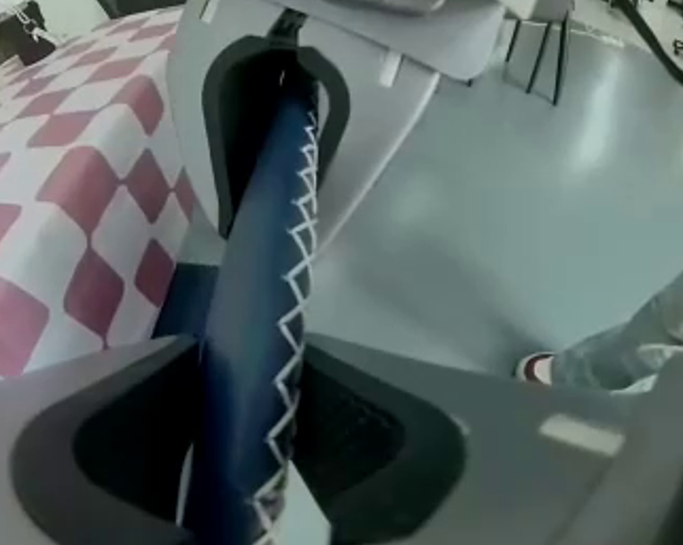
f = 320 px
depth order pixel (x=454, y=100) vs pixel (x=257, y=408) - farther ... pixel (x=454, y=100)
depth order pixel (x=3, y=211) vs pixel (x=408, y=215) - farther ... pixel (x=408, y=215)
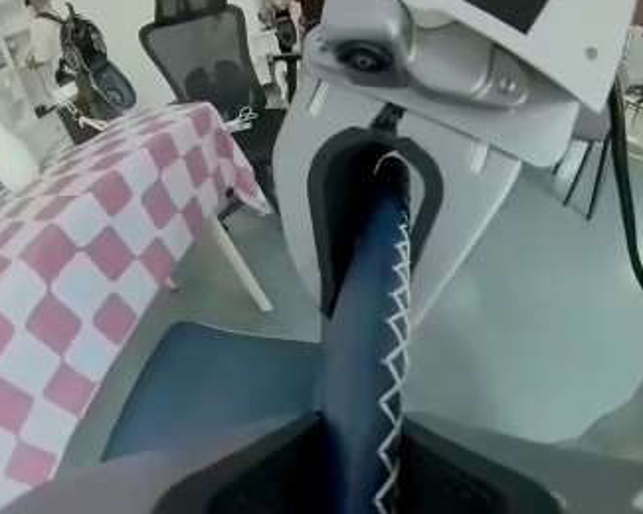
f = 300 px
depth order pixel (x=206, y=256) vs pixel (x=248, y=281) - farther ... pixel (x=206, y=256)
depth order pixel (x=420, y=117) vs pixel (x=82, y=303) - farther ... pixel (x=82, y=303)
